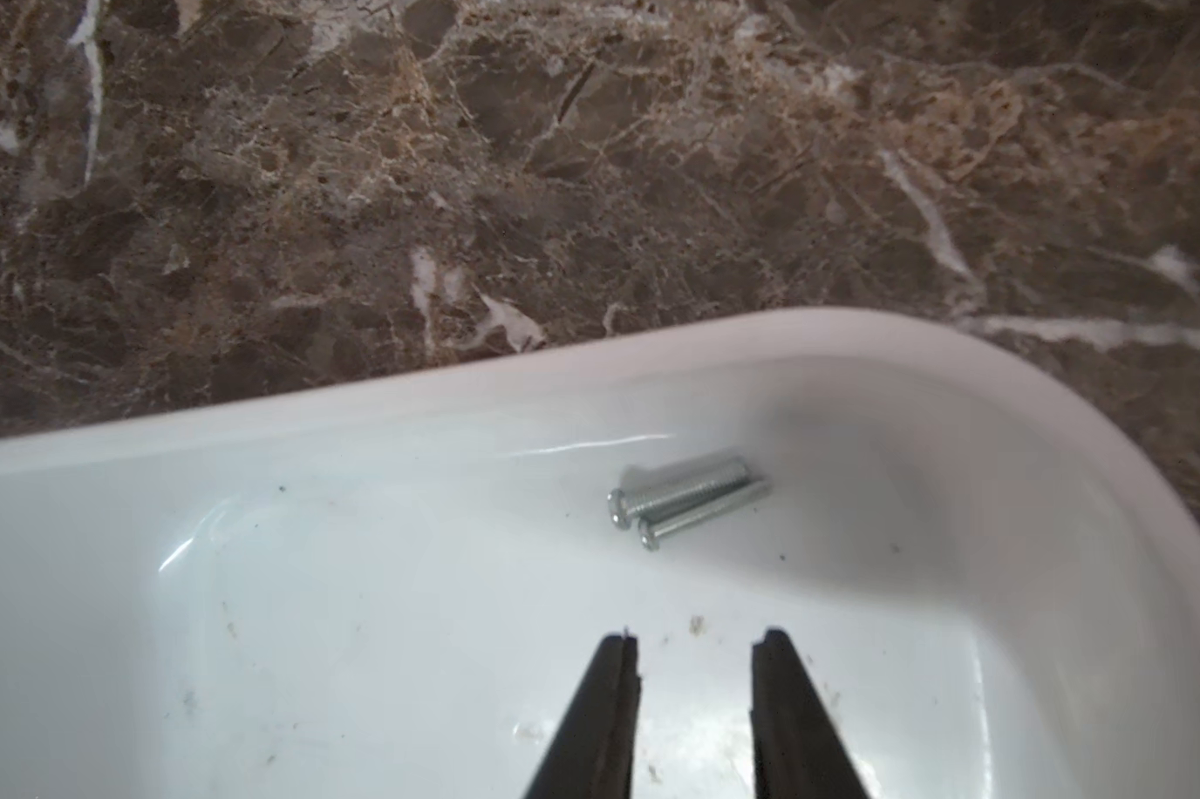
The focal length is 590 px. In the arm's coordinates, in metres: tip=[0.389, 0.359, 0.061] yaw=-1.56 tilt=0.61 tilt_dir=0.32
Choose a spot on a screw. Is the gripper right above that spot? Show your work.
Screw: pixel (652, 527)
Spot straight below the gripper: (728, 588)
Error right in the image: about -0.019 m
Error up in the image: about 0.012 m
Image right, in the arm's axes = (cos(yaw), sin(yaw)) = (cos(-1.56), sin(-1.56)) = (0.011, -1.000)
Image up, in the arm's axes = (-sin(yaw), cos(yaw)) = (1.000, 0.011)
Move = error right * image right + error up * image up = -0.019 * (0.011, -1.000) + 0.012 * (1.000, 0.011) = (0.012, 0.019) m
Goal = tip + move = (0.389, 0.359) + (0.012, 0.019) = (0.401, 0.378) m
Distance to move = sqrt(0.012^2 + 0.019^2) = 0.022 m
Lined up (within 0.02 m)? 0.022 >= 0.02, so no
